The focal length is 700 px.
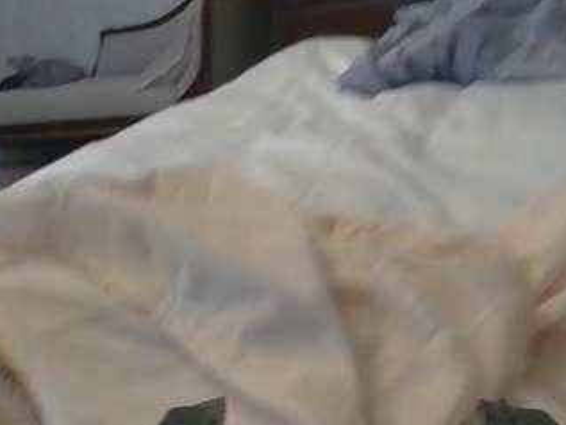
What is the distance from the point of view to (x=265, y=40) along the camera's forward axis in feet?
12.037

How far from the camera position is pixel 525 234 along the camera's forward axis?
1.303ft

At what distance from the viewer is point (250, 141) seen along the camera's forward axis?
0.835 m

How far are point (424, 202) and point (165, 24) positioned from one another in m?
3.503

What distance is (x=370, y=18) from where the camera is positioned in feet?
10.211

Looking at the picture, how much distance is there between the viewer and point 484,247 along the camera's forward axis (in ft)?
1.231

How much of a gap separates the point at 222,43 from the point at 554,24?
227.6cm

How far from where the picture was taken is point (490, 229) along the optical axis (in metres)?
0.549

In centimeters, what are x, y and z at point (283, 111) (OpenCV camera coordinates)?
(0.1, -14.5, 102.9)

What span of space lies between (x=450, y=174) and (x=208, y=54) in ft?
8.670

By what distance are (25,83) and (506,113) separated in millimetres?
3714

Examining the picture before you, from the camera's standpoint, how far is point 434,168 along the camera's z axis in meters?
0.681

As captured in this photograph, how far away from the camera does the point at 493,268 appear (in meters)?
0.355

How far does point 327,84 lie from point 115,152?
1.524ft

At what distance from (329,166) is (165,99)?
270.2 centimetres

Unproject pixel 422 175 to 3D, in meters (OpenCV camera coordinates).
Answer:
(0.131, -0.034, 0.659)

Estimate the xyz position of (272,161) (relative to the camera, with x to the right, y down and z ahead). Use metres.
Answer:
(-0.011, -0.053, 0.749)

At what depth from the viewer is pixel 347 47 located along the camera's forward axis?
5.364 ft
